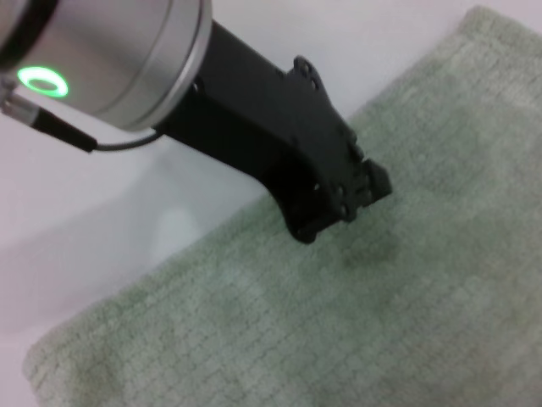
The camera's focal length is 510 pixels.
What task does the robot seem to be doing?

It seems to be reaching down to grasp or handle a green towel.

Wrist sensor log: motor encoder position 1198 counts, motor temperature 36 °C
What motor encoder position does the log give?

1198 counts

How far would I have to move to get from the cloth at (339, 338) to the point at (143, 380) in a straight line, in centimetres? Round it. Use a full sentence.

The actual distance between the cloth at (339, 338) and the point at (143, 380) is close to 10cm.

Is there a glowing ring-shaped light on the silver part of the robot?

Yes, a ring-shaped light is glowing on the silver part.

Please report the distance between the lens and the point at (209, 359). Measure in centimetres. Round it. Use a full sentence.

The image puts the point at (209, 359) at a depth of 26cm.

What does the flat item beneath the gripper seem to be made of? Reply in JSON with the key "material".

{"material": "fabric"}

What's the as-the-crow-flies distance from the point at (209, 359) to the point at (58, 203), in centimetres? Round it. Use a full sentence.

In the real scene, the point at (209, 359) and the point at (58, 203) are separated by 14cm, point to point.

Could you estimate how far the cloth at (339, 338) is from the camera, in centimetres? Round it. Use a full sentence.

The distance between the lens and the cloth at (339, 338) is 26cm.

